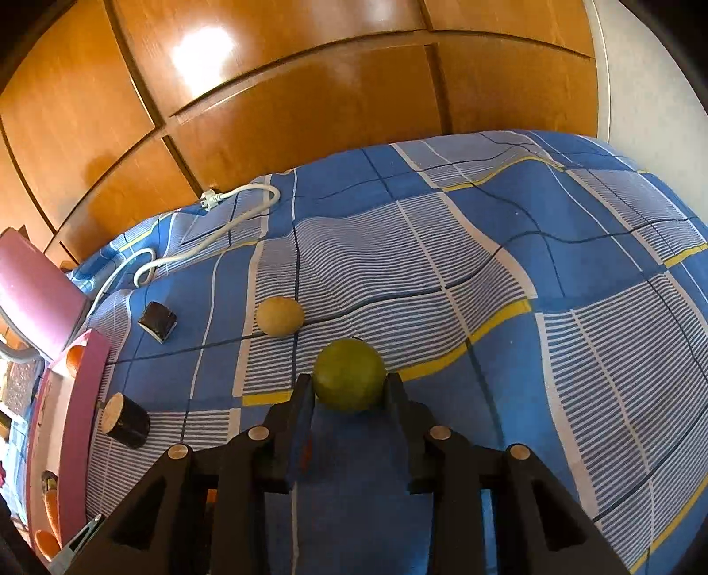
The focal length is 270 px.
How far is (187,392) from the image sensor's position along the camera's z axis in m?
0.154

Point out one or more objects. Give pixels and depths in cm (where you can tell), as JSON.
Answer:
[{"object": "pale yellow fruit", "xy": [280, 315], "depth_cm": 15.4}, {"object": "pink box", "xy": [80, 420]}, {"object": "pink lid", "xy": [36, 288]}, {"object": "green round fruit", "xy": [350, 374], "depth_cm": 10.7}]

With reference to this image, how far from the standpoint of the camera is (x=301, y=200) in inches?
10.23

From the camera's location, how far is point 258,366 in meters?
0.155

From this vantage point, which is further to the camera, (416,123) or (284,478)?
(416,123)

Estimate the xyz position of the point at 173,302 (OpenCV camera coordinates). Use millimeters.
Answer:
(-163, -5, 216)

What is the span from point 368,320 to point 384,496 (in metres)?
0.093

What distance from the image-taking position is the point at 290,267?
202 millimetres

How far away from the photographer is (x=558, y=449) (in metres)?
0.077

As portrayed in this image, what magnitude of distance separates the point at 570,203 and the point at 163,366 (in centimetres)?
36.8

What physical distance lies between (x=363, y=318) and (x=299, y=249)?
3.60 inches

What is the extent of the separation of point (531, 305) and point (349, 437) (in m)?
0.103

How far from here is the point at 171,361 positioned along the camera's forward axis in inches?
6.94

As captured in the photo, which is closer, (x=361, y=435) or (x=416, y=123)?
(x=361, y=435)

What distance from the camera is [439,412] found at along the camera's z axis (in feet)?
0.344

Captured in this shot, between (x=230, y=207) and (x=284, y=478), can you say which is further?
(x=230, y=207)

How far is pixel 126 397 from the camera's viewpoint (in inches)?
5.32

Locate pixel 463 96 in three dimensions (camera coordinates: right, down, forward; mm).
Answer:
(167, -307, 279)
